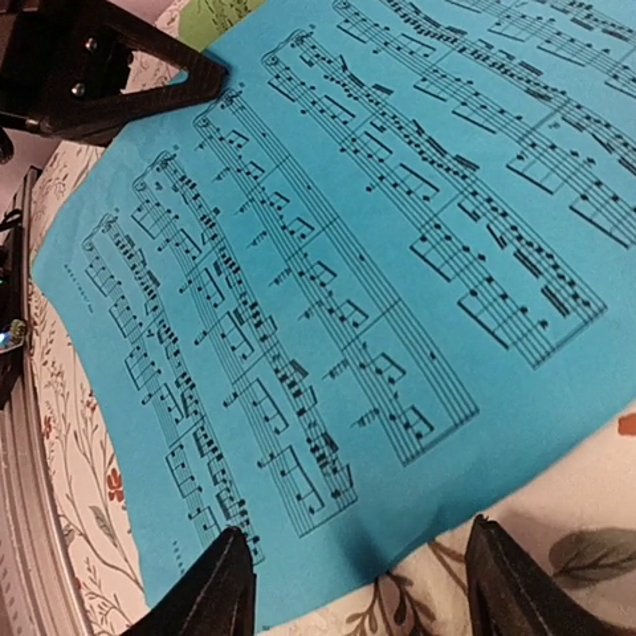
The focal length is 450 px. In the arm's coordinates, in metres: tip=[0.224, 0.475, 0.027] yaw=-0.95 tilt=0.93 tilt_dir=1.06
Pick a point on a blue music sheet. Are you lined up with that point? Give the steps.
Blue music sheet: pixel (354, 288)
Where the gripper would land if lowered straight down: (391, 538)
Gap right in the picture ≈ -0.008 m
Gap up in the picture ≈ 0.071 m
Picture right, in the arm's axes = (cos(yaw), sin(yaw)) = (cos(-0.95), sin(-0.95)) = (0.582, -0.813)
Picture up, in the arm's axes = (-sin(yaw), cos(yaw)) = (0.813, 0.582)
Move = gap right × picture right + gap up × picture up = -0.008 × (0.582, -0.813) + 0.071 × (0.813, 0.582) = (0.053, 0.048) m
Target = tip + move = (0.224, 0.475) + (0.053, 0.048) = (0.277, 0.523) m
Length of the move = √(0.053² + 0.048²) = 0.072 m
Lined up (within 0.02 m)? 0.072 ≥ 0.02, so no
